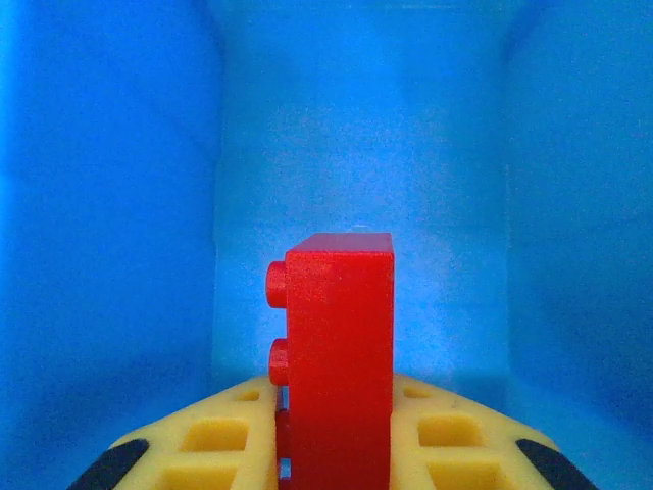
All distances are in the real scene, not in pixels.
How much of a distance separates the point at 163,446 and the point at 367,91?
0.160 m

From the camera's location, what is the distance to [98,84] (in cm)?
9.3

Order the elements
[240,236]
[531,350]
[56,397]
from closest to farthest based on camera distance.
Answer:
1. [56,397]
2. [531,350]
3. [240,236]

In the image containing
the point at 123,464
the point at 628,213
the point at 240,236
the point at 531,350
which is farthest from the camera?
the point at 240,236

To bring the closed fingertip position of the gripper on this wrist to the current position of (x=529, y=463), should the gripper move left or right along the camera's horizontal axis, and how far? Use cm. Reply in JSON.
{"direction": "right", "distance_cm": 2.8}

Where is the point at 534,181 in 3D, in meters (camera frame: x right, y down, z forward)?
(0.077, -0.024, 0.149)

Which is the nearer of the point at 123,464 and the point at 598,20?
the point at 123,464

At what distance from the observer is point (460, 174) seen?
173mm

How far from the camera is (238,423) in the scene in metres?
0.071

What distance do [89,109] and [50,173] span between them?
2.0 cm

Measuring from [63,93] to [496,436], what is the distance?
10.5 centimetres

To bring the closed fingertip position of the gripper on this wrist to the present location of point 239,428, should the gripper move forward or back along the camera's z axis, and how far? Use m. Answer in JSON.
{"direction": "back", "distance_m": 0.022}

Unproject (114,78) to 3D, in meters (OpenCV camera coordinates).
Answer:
(-0.054, -0.042, 0.099)

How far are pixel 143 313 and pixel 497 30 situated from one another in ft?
0.592

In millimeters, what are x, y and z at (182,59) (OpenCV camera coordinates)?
(-51, -65, 138)

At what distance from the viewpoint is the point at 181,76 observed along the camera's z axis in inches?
5.40

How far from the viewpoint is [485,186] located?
172 mm

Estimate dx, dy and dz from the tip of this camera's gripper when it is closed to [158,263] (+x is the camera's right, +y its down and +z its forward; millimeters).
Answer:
(-54, -30, 30)

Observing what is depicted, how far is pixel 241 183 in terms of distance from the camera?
0.177 meters

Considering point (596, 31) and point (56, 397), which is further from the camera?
point (596, 31)

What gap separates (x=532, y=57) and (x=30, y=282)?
0.558ft

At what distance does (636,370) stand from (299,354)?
0.280ft

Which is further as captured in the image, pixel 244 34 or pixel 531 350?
pixel 244 34

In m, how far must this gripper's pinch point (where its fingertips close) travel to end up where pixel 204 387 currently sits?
0.088

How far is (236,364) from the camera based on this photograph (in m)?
0.169

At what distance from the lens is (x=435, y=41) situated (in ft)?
0.584

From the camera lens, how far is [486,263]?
169 mm
